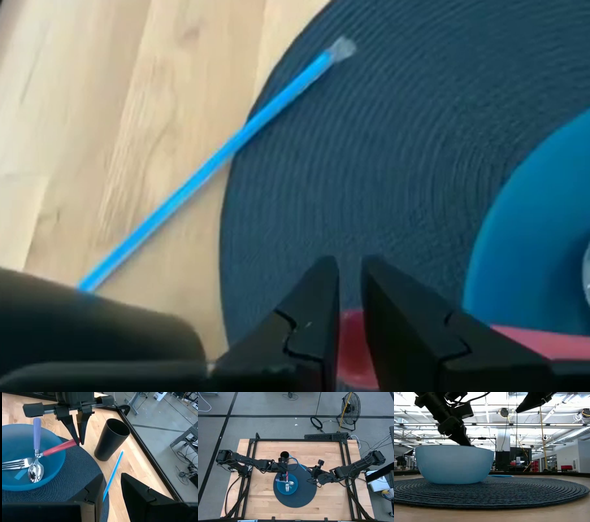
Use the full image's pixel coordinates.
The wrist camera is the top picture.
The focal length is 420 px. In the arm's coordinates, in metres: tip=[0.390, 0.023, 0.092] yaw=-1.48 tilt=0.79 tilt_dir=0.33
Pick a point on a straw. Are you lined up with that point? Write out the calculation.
Straw: at (212, 165)
Where the gripper would land if lowered vertically: (376, 317)
Gap right in the picture ≈ -0.087 m
Gap up in the picture ≈ 0.086 m
Picture right, in the arm's axes = (cos(yaw), sin(yaw)) = (cos(-1.48), sin(-1.48)) = (0.091, -0.996)
Picture up, in the arm's axes = (-sin(yaw), cos(yaw)) = (0.996, 0.091)
Move = gap right × picture right + gap up × picture up = -0.087 × (0.091, -0.996) + 0.086 × (0.996, 0.091) = (0.078, 0.094) m
Goal = tip + move = (0.390, 0.023) + (0.078, 0.094) = (0.468, 0.117) m
Length of the move = √(0.078² + 0.094²) = 0.122 m
Lined up (within 0.02 m)? 0.122 ≥ 0.02, so no
